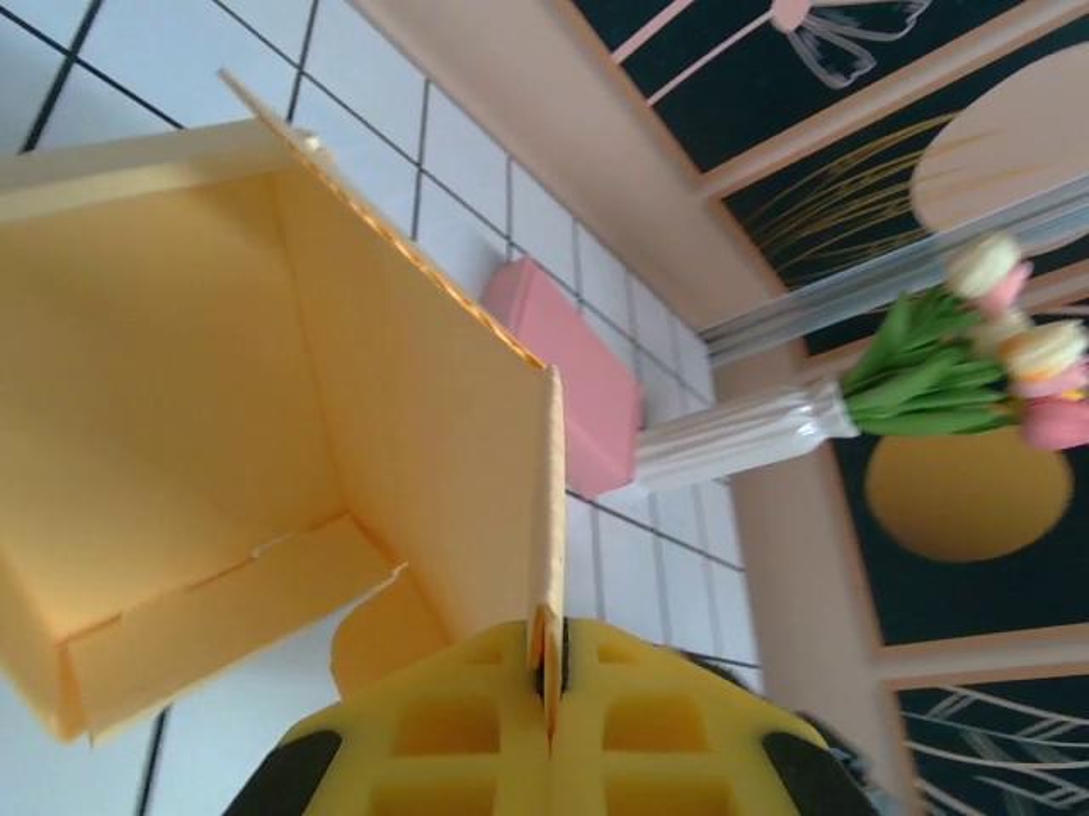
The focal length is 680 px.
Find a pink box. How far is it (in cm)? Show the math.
Pixel: (523, 298)
Opposite edges: (520, 260), (626, 483)
Apparent span = sqrt((626 - 520)^2 + (483 - 260)^2) = 247 px
Physical span: about 17.8 cm
Distance = focal length * physical span / apparent span = 680 * 17.8 / 247 = 49.0 cm
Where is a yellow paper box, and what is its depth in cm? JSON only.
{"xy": [262, 415], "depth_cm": 23.5}
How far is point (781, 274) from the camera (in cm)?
82.5
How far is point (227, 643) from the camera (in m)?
0.237
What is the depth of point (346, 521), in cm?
28.1
